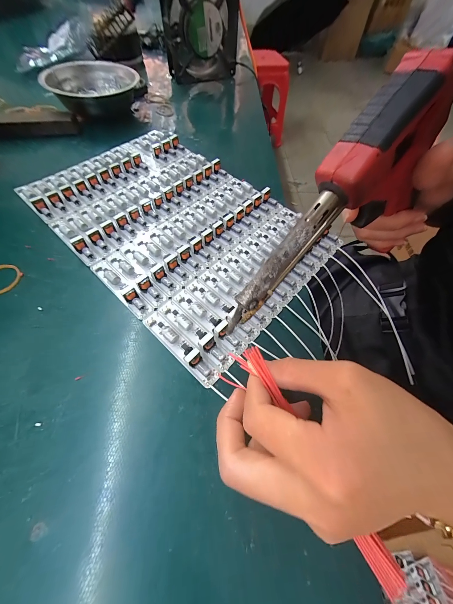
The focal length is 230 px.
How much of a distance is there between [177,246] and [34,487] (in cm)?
19.7

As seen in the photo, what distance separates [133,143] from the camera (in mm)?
315

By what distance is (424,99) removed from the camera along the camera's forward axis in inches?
4.63

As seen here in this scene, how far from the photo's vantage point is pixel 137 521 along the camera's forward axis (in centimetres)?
12.9

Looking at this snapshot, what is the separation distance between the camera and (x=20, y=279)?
0.202 meters

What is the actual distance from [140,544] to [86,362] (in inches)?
4.48

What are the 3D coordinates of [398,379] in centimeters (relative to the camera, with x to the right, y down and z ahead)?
(20.8, 9.3, 27.8)

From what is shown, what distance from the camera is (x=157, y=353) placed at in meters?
0.174

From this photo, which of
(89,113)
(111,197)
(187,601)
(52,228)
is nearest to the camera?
(187,601)

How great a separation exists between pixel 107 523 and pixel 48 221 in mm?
258

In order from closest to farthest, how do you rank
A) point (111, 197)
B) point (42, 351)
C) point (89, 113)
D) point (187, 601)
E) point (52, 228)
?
point (187, 601) < point (42, 351) < point (52, 228) < point (111, 197) < point (89, 113)

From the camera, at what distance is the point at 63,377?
0.539ft

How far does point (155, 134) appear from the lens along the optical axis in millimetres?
324

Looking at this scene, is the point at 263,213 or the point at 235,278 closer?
the point at 235,278

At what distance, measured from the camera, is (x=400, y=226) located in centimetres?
19.5

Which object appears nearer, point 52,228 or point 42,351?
point 42,351

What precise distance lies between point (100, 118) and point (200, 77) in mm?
224

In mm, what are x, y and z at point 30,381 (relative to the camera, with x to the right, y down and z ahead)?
(-138, 56, 162)

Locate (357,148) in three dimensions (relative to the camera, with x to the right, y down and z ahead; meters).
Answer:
(0.070, -0.082, 0.123)

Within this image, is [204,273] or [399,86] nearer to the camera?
[399,86]

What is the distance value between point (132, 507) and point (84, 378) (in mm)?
85

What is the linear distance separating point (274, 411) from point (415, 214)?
194 millimetres

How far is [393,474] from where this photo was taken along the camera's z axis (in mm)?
94
